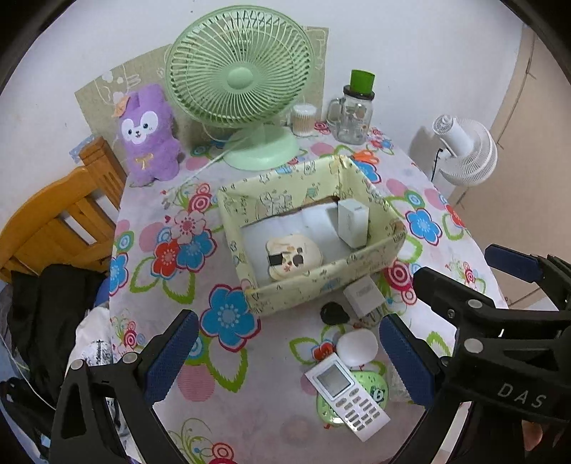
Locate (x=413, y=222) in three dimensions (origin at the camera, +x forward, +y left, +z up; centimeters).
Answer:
(36.4, -23.7, 5.1)

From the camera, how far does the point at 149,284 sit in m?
0.30

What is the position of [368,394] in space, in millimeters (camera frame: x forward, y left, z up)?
(204, -95, -171)

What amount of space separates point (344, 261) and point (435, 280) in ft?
0.40

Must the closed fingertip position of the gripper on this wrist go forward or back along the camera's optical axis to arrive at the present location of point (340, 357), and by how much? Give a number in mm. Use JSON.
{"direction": "forward", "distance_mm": 109}

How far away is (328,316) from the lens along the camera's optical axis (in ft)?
0.92

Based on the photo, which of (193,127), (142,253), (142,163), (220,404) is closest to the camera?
(220,404)

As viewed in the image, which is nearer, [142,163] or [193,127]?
[142,163]

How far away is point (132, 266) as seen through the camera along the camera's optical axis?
31.7 centimetres

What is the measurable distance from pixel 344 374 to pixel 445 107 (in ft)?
3.27

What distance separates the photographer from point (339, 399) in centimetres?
20.3

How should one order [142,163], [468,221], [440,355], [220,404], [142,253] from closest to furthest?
[220,404], [440,355], [142,253], [142,163], [468,221]

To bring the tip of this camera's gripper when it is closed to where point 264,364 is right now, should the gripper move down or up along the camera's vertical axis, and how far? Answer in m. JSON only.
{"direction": "down", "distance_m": 0.111}

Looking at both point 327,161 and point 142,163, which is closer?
point 327,161

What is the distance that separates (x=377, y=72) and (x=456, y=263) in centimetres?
54.9

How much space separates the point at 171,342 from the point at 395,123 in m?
0.85

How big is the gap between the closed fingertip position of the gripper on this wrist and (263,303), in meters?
0.10

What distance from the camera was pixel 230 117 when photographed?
0.29 meters

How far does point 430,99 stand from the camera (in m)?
0.54

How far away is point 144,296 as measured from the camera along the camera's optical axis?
291mm

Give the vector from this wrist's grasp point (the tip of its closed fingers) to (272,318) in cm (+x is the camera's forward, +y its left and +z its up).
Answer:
(15.1, 2.0, -5.7)

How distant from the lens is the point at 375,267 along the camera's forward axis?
10.63 inches

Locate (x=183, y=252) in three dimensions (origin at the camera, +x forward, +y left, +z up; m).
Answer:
(0.331, 0.171, -0.006)

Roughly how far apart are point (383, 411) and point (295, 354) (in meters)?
0.14

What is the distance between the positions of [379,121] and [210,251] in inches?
26.34

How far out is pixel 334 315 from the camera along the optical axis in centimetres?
28.0

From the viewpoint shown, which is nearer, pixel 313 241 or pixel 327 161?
pixel 327 161
